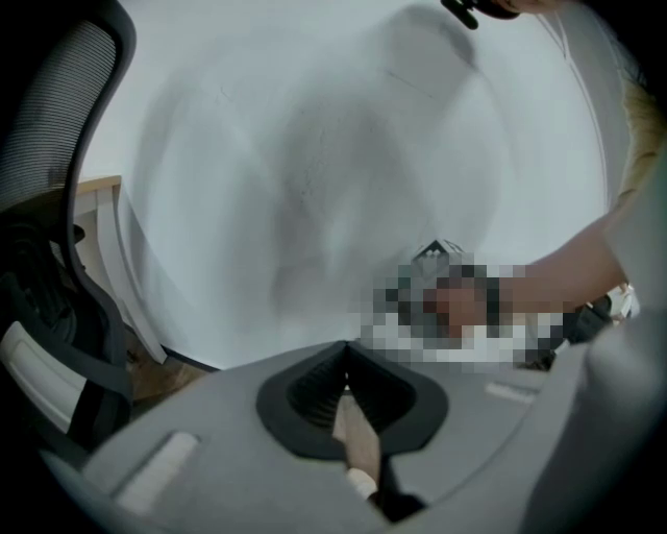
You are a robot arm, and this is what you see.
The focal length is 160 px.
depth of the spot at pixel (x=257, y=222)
It's 10.0 inches away.
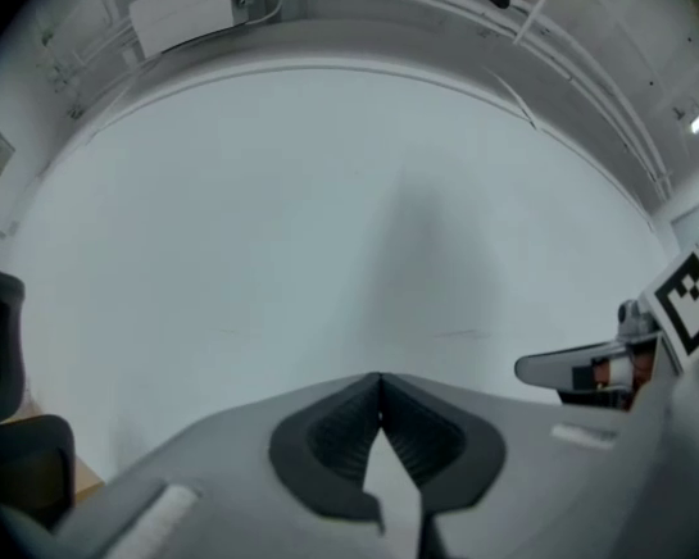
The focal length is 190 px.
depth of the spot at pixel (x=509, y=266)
It's 12.2 inches away.
